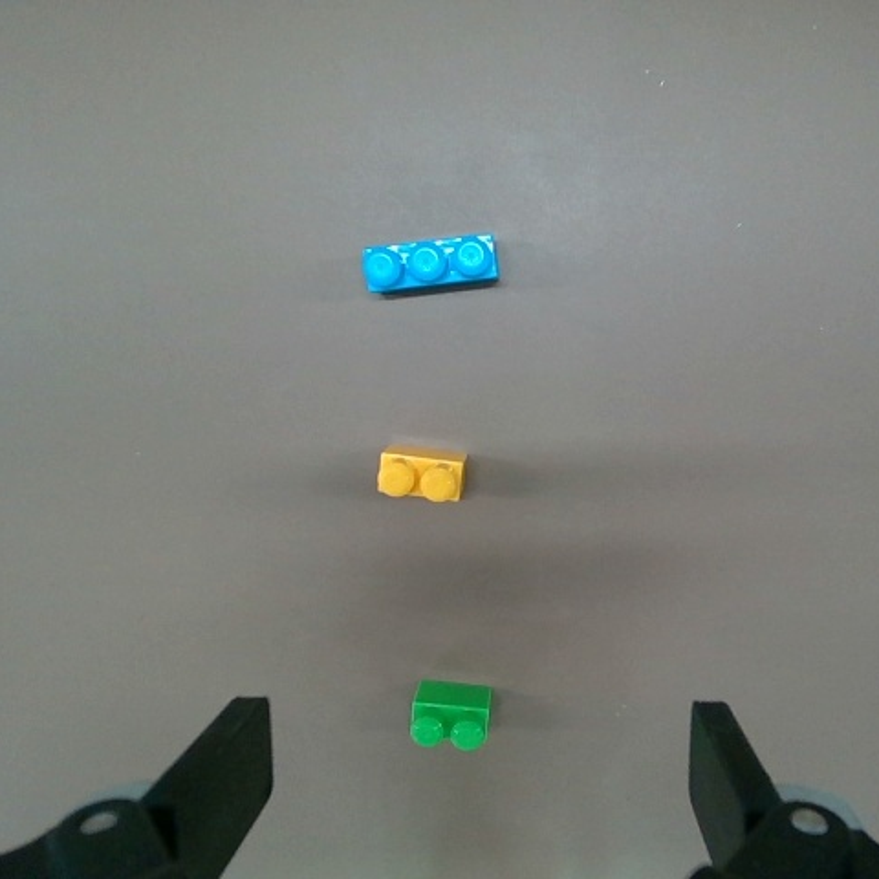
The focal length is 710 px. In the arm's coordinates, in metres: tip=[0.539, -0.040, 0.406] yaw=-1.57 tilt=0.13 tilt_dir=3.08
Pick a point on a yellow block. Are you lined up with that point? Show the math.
Yellow block: pixel (411, 471)
Where the gripper would land: (520, 415)
Gap right in the image ≈ -0.081 m
Gap up in the image ≈ -0.032 m
Image right, in the arm's axes = (cos(yaw), sin(yaw)) = (cos(-1.57), sin(-1.57)) = (0.001, -1.000)
Image up, in the arm's axes = (-sin(yaw), cos(yaw)) = (1.000, 0.001)
Move = gap right * image right + gap up * image up = -0.081 * (0.001, -1.000) + (-0.032) * (1.000, 0.001) = (-0.032, 0.081) m
New position = tip + move = (0.539, -0.040) + (-0.032, 0.081) = (0.507, 0.041) m
Distance to move = sqrt((-0.032)^2 + 0.081^2) = 0.087 m
Lined up (within 0.02 m)? 0.087 >= 0.02, so no
